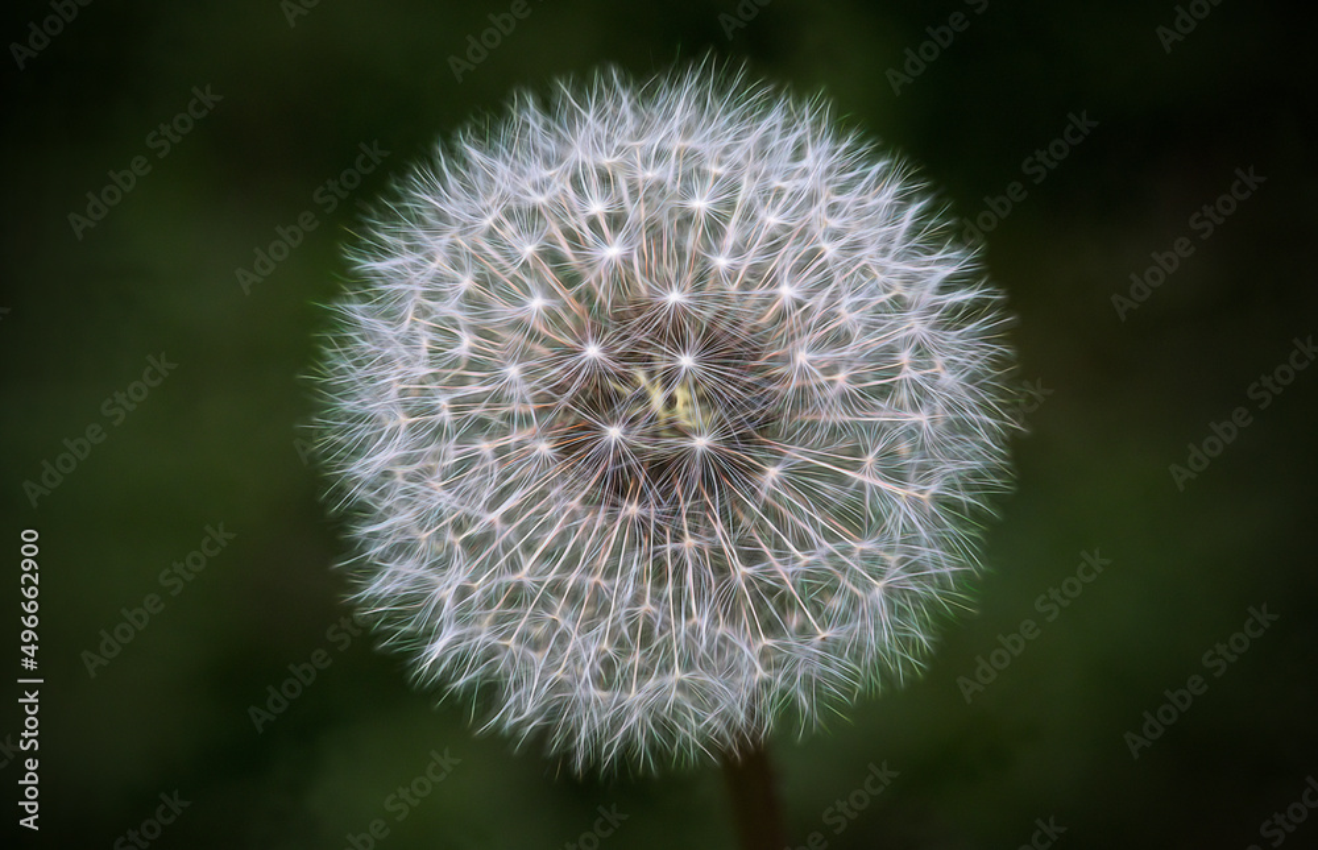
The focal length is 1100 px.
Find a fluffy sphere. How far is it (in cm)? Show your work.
Pixel: (663, 414)
Edge pixels: (489, 725), (827, 108)
Apparent size = √((827 − 489)² + (725 − 108)²) = 704 px
Real size ≈ 4.4 cm
Distance from the camera = focal length × real size ÷ apparent size = 1100 × 4.4 ÷ 704 = 6.9 cm
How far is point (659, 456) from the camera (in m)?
0.07
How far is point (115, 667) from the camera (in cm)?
9.6
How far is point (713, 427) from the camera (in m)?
0.07
